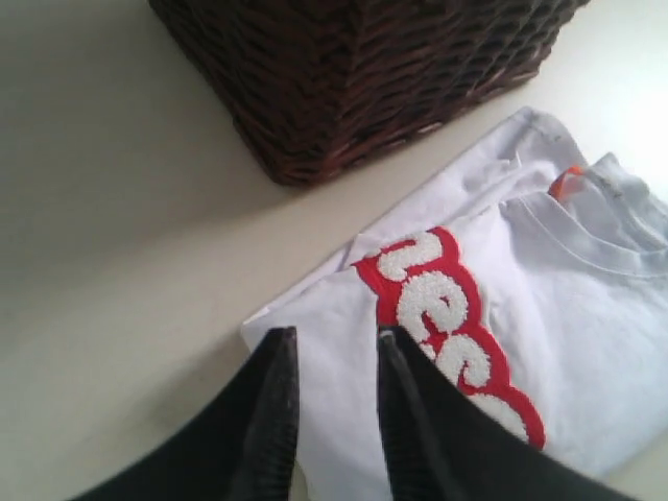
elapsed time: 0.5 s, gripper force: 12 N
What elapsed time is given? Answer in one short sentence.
The elapsed time is 0.5 s.
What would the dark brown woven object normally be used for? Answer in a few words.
Holding or storing things
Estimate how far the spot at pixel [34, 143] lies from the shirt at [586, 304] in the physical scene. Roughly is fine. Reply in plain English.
Roughly 393 millimeters.
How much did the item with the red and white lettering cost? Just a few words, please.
Can't tell from the photo
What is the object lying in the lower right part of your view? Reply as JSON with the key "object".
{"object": "folded garment"}
